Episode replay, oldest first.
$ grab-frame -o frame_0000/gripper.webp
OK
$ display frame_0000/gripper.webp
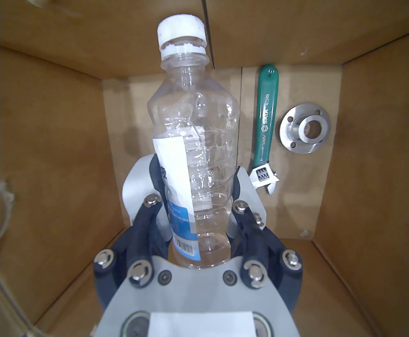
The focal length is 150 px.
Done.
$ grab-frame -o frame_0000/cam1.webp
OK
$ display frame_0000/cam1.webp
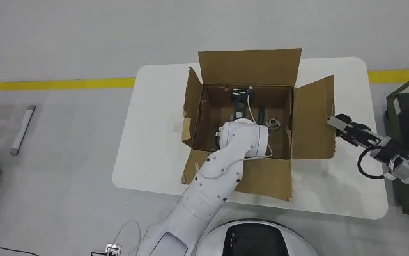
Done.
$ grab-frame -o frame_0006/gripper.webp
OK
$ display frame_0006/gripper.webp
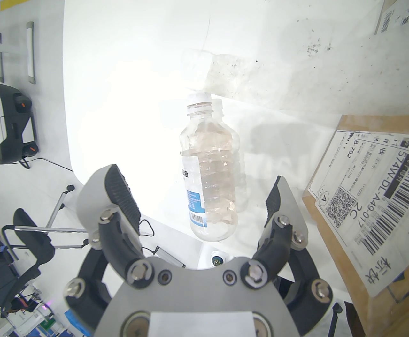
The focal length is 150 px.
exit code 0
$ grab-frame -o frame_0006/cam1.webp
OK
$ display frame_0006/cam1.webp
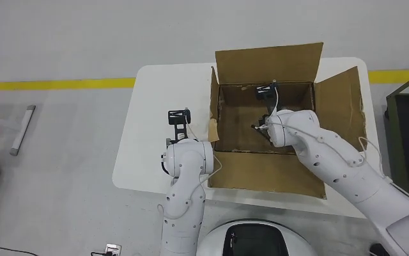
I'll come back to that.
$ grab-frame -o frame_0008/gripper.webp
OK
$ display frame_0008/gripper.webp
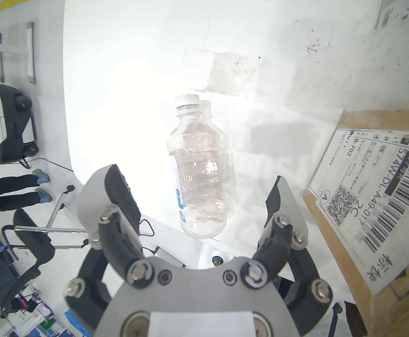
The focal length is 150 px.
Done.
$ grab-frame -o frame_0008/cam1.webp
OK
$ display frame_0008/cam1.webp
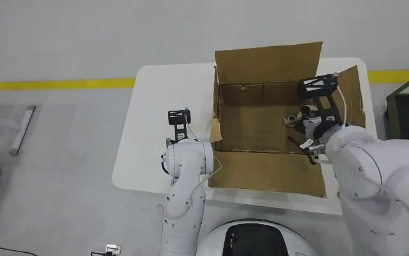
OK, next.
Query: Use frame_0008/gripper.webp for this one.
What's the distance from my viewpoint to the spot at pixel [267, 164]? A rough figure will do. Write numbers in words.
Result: eight inches
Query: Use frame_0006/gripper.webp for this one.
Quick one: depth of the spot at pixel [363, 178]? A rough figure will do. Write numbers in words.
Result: four inches
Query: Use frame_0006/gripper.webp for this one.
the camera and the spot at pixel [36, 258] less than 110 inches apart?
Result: yes
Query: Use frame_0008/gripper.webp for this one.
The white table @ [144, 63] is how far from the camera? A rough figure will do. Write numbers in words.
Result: eight inches
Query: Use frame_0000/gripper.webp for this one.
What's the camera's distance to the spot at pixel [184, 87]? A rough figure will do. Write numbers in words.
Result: four inches
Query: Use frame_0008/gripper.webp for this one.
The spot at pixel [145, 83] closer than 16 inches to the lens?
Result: yes
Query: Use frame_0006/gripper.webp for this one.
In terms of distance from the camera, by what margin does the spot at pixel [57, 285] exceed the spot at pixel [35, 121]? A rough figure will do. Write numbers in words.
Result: thirty-seven inches
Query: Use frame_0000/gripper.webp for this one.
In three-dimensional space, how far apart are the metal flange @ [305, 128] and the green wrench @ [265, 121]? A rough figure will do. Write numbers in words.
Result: two inches
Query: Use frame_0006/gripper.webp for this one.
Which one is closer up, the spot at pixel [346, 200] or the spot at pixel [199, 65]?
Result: the spot at pixel [346, 200]
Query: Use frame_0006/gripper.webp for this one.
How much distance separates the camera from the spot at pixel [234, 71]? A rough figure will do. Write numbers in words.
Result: seven inches
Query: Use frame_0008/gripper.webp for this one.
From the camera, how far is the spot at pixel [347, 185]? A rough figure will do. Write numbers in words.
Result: five inches
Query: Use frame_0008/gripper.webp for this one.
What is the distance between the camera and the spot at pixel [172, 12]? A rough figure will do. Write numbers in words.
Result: seven inches
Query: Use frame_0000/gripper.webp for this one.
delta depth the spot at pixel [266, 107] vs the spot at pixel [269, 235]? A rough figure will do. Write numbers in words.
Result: three inches
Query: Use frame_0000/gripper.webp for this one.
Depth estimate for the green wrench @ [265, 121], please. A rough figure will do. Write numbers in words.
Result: seven inches
